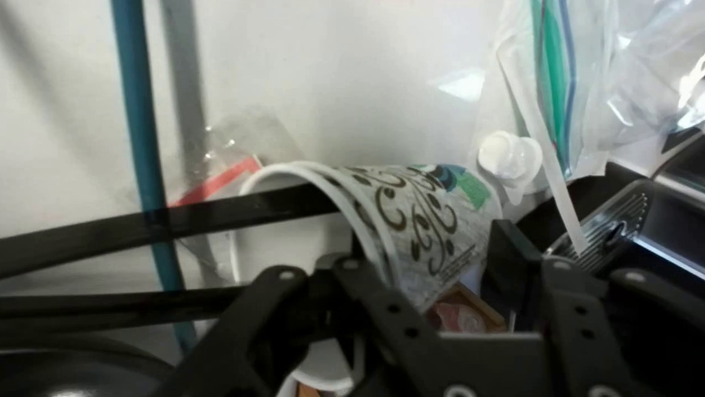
Input: Find a blue hose. Give the pixel, then the depth in m.
Output: (143, 138), 0.13 m
Input: Calculate the distance from the spot at pixel (453, 346) to the spot at pixel (639, 229). (Unit: m) Roughly is fine. Tell me briefly.
Output: approx 0.43 m
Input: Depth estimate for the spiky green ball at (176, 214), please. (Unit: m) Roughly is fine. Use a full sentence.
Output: This image doesn't seem to have a spiky green ball in it.
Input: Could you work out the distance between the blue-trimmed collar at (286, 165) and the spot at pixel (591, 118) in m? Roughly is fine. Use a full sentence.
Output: I'd need a view that shows the blue-trimmed collar, and this one doesn't.
